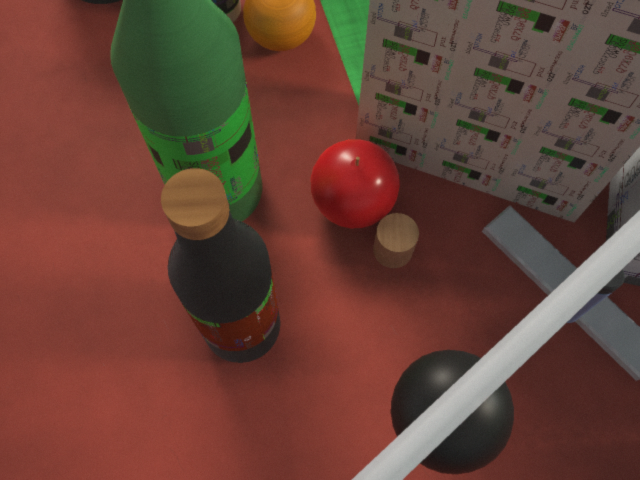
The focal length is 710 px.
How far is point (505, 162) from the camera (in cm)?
53.5
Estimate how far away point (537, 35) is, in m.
0.41
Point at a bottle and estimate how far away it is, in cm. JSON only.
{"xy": [220, 269], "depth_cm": 37.9}
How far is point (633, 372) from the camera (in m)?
0.53
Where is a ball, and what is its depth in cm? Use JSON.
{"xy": [473, 433], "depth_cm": 30.4}
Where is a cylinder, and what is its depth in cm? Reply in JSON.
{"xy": [395, 240], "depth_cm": 53.3}
